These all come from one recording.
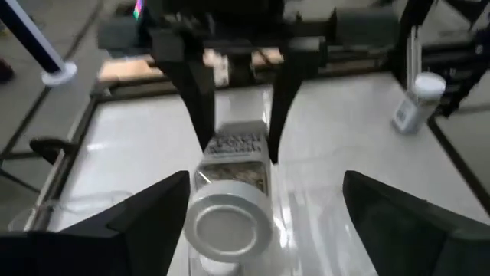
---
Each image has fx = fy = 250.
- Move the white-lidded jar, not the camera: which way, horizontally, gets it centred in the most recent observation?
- left
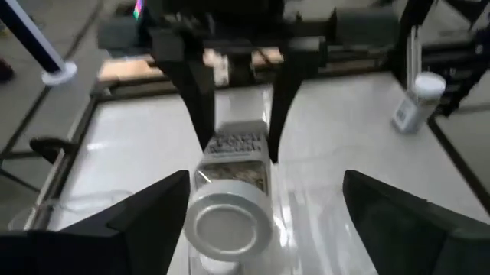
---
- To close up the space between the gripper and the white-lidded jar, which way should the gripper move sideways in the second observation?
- right
